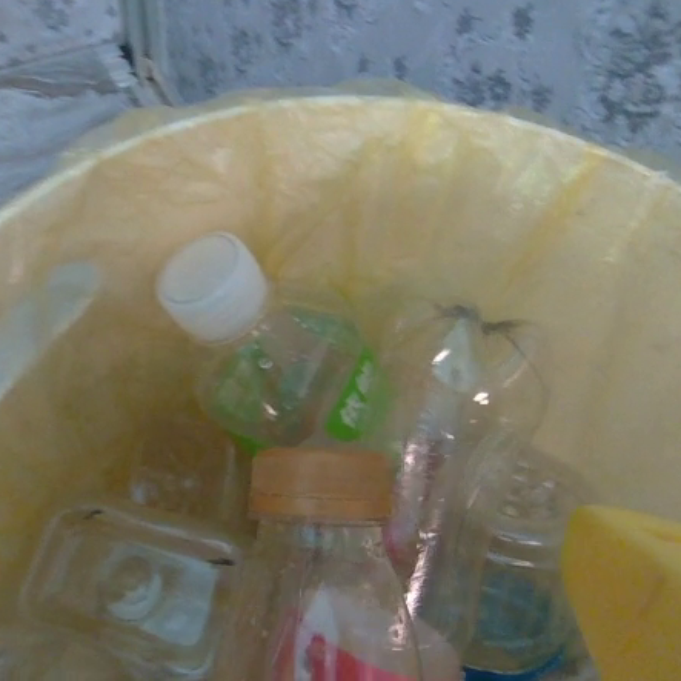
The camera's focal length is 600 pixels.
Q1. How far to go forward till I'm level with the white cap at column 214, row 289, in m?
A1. Approximately 0.096 metres

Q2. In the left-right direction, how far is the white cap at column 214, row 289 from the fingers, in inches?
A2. 0.5 inches left

